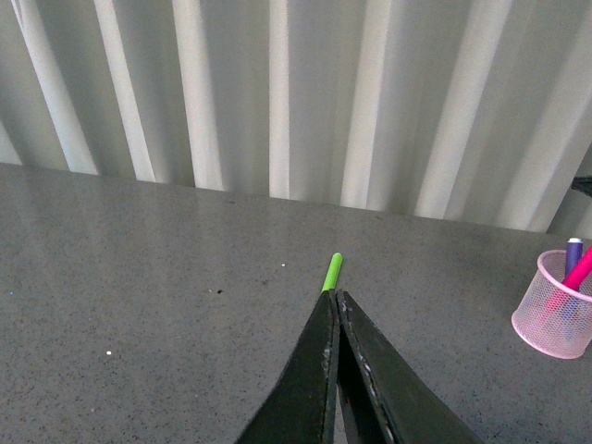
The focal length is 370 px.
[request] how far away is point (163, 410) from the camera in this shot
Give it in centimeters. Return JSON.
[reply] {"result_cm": 35.3}
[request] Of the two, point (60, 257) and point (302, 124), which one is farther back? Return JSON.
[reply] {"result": "point (302, 124)"}
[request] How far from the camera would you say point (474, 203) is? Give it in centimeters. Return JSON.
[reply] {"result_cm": 69.0}
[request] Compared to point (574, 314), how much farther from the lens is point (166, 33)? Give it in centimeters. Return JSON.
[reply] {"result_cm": 23.6}
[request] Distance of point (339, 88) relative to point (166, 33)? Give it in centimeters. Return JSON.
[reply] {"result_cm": 31.2}
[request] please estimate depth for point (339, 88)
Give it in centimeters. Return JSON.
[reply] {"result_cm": 62.0}
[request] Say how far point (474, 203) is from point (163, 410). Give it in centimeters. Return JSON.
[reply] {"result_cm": 61.5}
